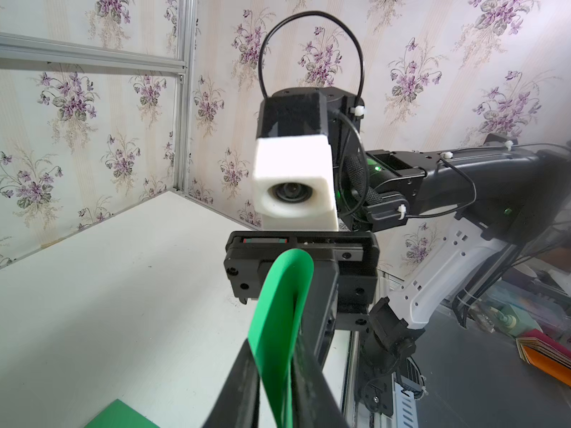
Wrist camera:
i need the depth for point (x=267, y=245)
Judging by eye, point (x=267, y=245) is 164 mm from the camera.
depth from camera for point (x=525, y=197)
The z-distance from the camera to point (x=525, y=197) is 323 mm.
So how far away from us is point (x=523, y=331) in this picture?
The estimated depth of point (x=523, y=331) from the camera is 703 mm.
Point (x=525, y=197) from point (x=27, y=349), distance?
The direct distance between point (x=525, y=197) and point (x=27, y=349) works out to 765 mm.
